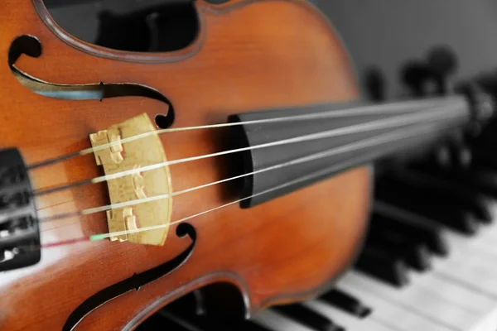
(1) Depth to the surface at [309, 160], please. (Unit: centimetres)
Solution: 37.1 centimetres
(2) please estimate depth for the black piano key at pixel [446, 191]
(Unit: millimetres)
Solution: 499 millimetres
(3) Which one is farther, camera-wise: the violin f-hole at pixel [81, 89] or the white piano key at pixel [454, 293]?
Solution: the white piano key
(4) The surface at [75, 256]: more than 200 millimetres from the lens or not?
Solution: yes
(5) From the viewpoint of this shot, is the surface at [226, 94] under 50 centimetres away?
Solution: yes
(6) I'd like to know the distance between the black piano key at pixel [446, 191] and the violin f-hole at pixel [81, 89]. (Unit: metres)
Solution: 0.279 metres
